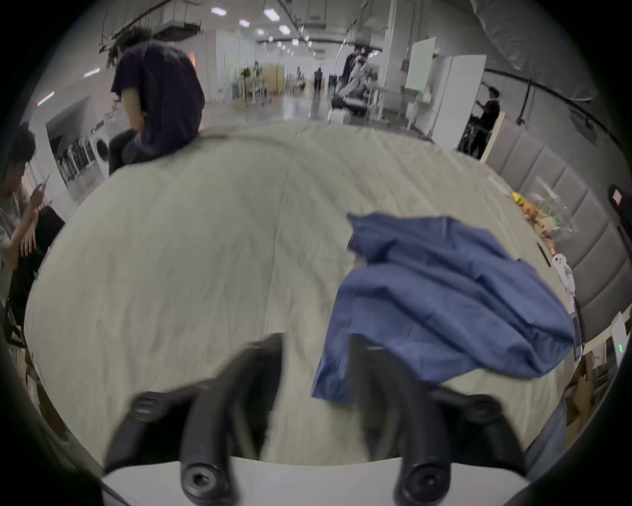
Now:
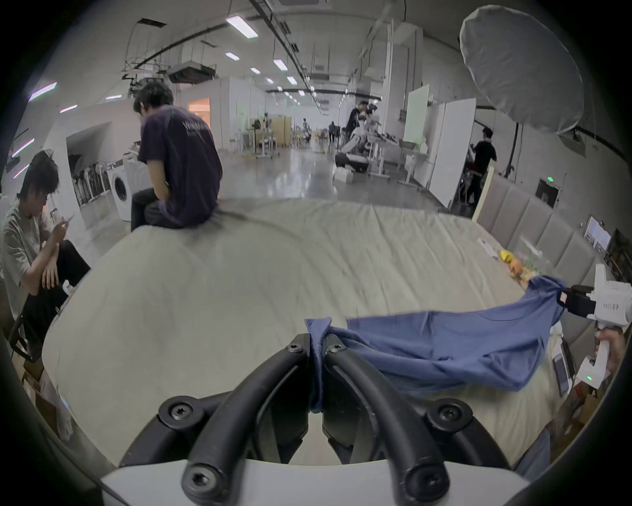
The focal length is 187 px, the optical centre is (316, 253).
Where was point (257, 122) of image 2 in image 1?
[246, 70]
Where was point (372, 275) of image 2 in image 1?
[378, 179]
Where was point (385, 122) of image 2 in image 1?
[386, 71]
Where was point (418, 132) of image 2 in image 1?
[421, 82]
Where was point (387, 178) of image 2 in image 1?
[387, 123]
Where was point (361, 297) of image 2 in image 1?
[366, 195]
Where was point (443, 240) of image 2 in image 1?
[453, 167]
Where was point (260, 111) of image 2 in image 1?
[250, 60]
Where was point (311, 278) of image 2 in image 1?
[302, 177]
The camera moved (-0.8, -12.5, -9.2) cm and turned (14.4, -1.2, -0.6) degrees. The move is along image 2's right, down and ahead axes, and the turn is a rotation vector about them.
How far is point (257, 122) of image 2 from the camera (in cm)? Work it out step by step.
Same point in image 1: (246, 70)
Lens distortion: too large to triangulate
Estimated depth ≈ 463.4 cm
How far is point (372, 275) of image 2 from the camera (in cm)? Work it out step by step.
Same point in image 1: (378, 179)
Lens distortion: too large to triangulate
Estimated depth ≈ 49.8 cm
